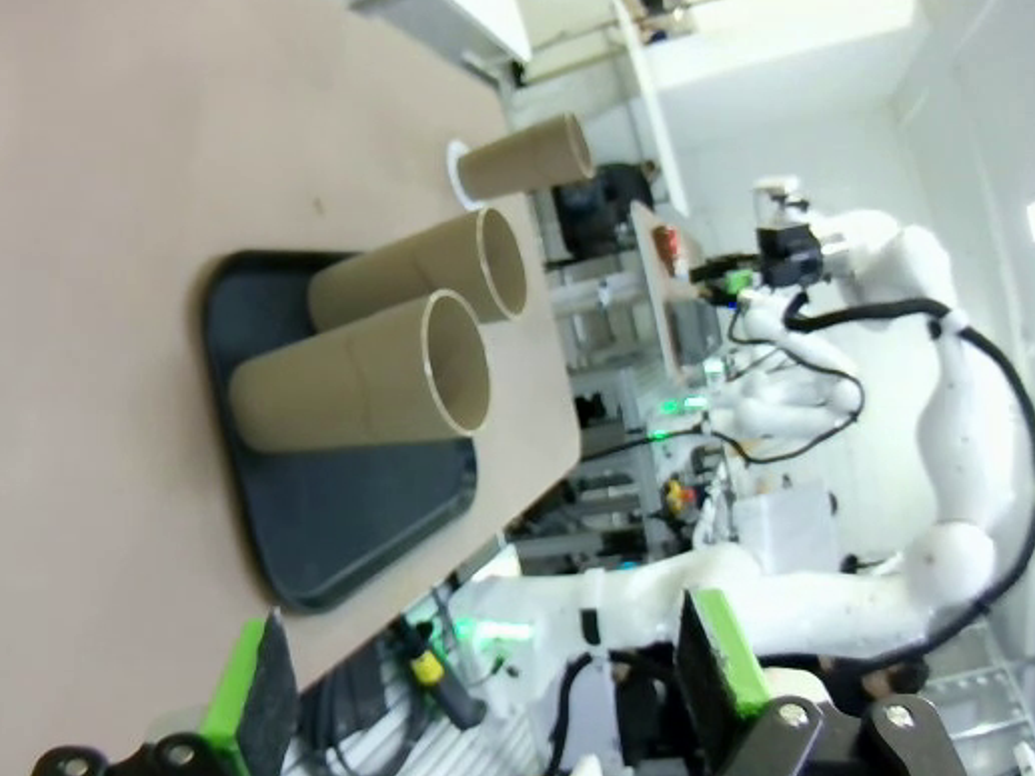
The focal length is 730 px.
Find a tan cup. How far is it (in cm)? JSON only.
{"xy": [399, 375], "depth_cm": 39.2}
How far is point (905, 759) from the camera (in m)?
0.07
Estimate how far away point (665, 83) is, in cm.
363.0
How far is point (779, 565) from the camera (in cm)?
219.2
